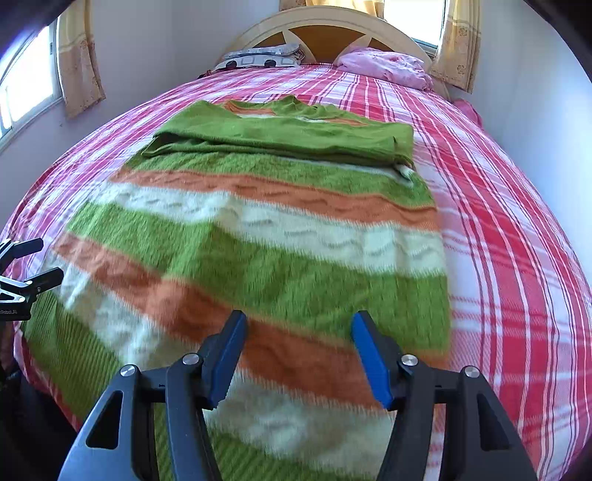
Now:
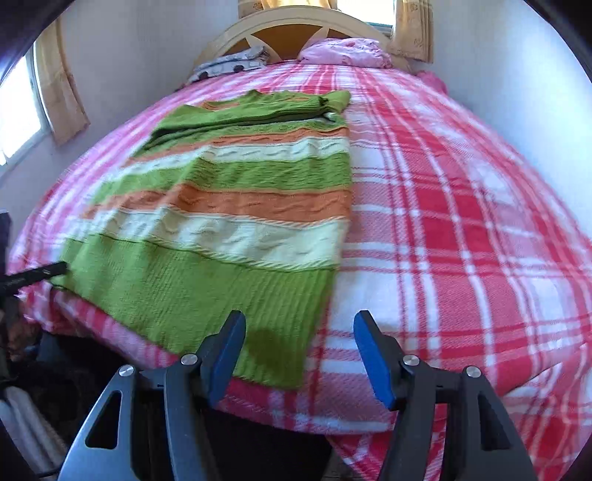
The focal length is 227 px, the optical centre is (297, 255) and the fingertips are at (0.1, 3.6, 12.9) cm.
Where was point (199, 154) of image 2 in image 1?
[212, 209]
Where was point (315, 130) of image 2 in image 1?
[395, 204]
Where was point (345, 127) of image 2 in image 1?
[432, 206]
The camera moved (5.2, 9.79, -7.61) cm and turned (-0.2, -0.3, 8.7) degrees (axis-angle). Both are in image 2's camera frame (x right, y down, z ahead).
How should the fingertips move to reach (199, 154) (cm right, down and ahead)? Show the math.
Match in image 1: (212, 209)
Lens distortion: too large to triangulate
Depth: about 24.2 cm
Right of the camera: about -12.1 cm
Down from the camera: about -12.5 cm
Offset = (right, down, depth) - fingertips = (-12.1, -12.5, 24.2) - (0.1, 3.6, 12.9) = (-12.2, -16.1, 11.3) cm
Is that point where the fingertips would close? no
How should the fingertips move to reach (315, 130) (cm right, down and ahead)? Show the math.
Match in image 1: (395, 204)
Lens distortion: large, but it has little effect on this depth
With the camera's turn undone = (395, 204) rotated by (0.2, 0.3, -8.7) degrees = (388, 189)
Shift in x = 388 - 315 = 73 px
Pixels from centre = 388 - 297 = 91 px
Depth = (focal length * move right - pixels from centre * move ahead) / shift = (227 * 5.2 - 91 * (-7.61)) / 73 = (1180.4 - (-692.51)) / 73 = 1872.91 / 73 = 25.7 cm
Right of the camera: about 2.3 cm
Down from the camera: about -15.9 cm
Offset = (right, down, depth) - fingertips = (2.3, -15.9, 25.7) - (0.1, 3.6, 12.9) = (2.2, -19.5, 12.8) cm
Is that point where the fingertips would close? no
